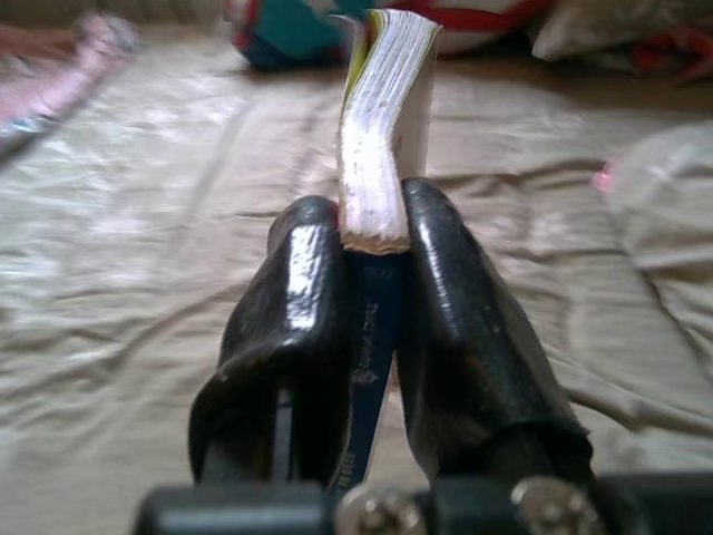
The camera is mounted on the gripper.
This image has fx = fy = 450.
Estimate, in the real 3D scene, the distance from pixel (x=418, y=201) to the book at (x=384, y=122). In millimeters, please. 19mm
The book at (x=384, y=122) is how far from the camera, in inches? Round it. 3in
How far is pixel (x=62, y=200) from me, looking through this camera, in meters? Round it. 0.64m
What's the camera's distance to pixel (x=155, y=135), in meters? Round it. 0.78m
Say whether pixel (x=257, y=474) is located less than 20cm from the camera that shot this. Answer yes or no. yes
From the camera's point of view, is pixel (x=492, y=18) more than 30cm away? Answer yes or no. yes
